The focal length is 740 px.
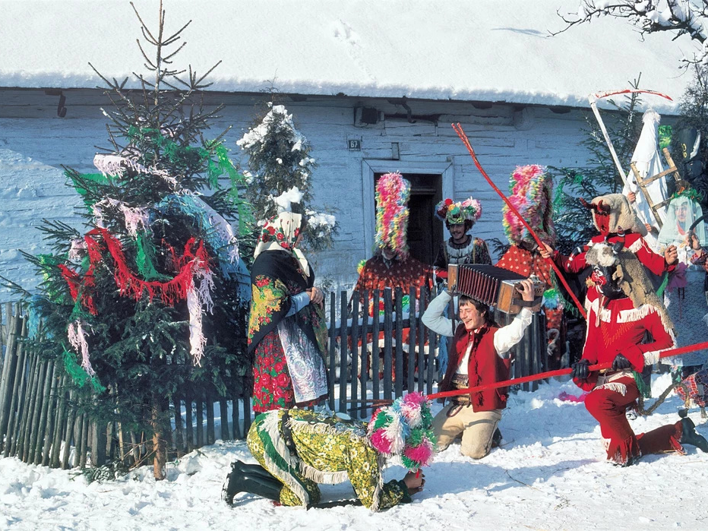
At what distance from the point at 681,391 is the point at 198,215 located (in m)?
3.94

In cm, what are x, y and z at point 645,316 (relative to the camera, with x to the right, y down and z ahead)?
(202, 35, 514)

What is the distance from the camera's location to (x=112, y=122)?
27.2 feet

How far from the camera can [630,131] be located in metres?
8.61

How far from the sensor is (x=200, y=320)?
15.5 feet

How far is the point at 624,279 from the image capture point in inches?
205

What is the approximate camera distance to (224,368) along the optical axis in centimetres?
510

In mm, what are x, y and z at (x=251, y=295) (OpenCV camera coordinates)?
(-699, 203, 5054)

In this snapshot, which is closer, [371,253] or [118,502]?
[118,502]

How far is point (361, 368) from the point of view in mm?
6156

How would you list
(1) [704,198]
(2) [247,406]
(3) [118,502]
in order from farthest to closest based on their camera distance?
1. (1) [704,198]
2. (2) [247,406]
3. (3) [118,502]

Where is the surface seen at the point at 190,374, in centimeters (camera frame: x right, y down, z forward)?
(-109, 72, 491)

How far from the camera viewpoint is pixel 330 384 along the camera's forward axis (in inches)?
229

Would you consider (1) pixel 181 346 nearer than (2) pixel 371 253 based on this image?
Yes

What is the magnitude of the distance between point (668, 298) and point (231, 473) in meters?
4.37

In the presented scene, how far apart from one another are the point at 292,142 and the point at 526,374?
3314mm

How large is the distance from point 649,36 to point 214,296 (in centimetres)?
1184

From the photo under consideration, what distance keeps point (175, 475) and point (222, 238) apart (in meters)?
1.62

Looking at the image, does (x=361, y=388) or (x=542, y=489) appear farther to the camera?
(x=361, y=388)

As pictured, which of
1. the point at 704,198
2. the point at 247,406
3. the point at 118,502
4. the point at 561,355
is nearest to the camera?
the point at 118,502

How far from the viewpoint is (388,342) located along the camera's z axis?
20.5ft

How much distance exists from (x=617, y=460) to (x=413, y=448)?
5.43 feet

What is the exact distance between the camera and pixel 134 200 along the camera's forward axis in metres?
4.86
